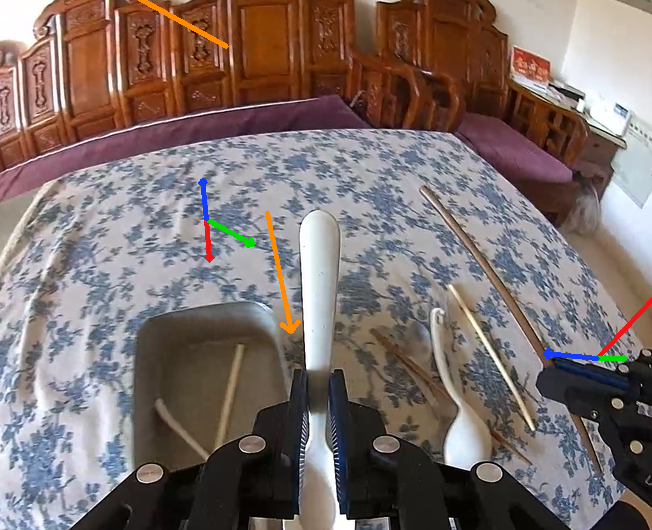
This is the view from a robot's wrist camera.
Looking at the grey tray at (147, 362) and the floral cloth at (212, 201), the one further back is the floral cloth.
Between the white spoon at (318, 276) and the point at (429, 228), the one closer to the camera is the white spoon at (318, 276).
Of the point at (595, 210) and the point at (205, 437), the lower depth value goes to the point at (205, 437).
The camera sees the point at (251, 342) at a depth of 11.8 inches.
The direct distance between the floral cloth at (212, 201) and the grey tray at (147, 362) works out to 11.5 inches.
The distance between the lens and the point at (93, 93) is 36.8 inches.
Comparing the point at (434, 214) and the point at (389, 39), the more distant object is the point at (389, 39).
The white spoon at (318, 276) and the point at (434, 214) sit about 16.4 inches from each other.
